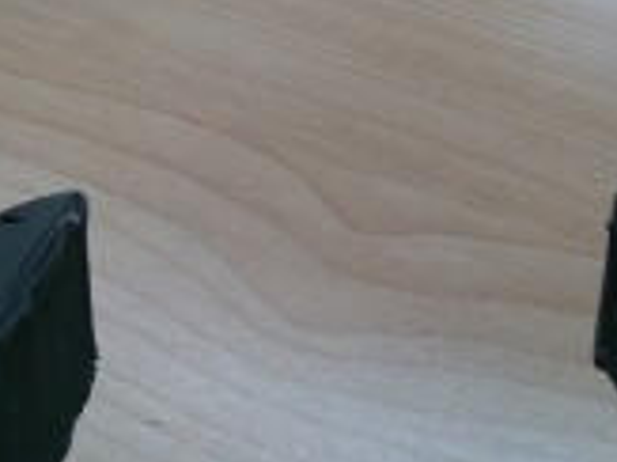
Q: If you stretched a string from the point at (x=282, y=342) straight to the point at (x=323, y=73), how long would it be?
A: Roughly 6.9 cm
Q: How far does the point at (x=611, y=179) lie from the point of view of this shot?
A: Roughly 17.9 cm
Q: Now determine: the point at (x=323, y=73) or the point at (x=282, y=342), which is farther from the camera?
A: The point at (x=323, y=73)
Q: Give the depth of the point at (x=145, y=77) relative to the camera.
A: Roughly 19.6 cm
